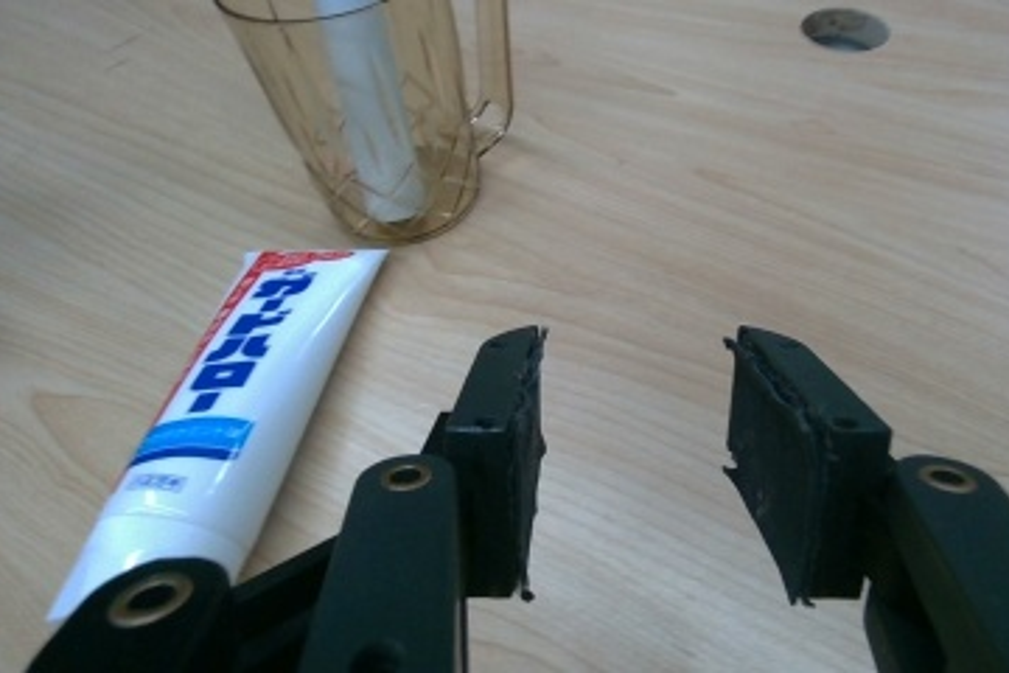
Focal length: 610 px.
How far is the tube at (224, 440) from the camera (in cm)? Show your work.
Physical size: about 4.1 cm
Edges: (166, 407), (285, 475)
Size in pixels = sqrt((285 - 166)^2 + (475 - 407)^2) = 137 px
Distance = focal length * physical size / size in pixels = 610 * 4.1 / 137 = 18.3 cm
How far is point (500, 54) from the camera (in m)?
0.269
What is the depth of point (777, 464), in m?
0.084
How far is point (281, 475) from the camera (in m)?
0.190
